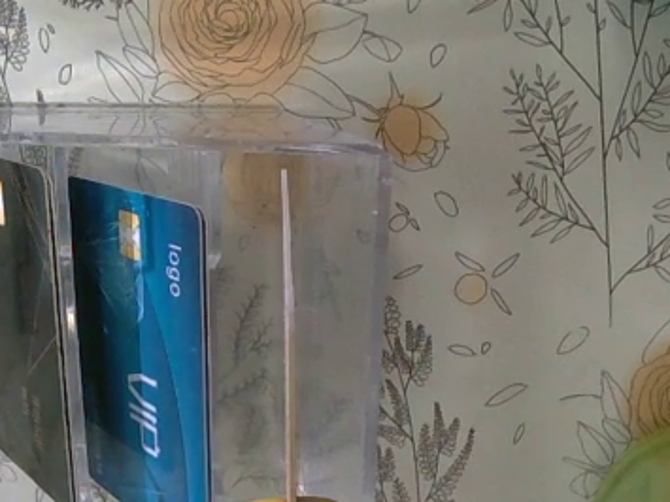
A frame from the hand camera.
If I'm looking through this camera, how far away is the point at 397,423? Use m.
0.222 m
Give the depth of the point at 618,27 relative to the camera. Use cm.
19.4 cm
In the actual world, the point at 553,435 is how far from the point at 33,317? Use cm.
15.3 cm
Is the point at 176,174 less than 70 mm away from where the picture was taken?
no
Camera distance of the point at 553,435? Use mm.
225 mm
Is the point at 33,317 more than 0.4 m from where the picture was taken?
no
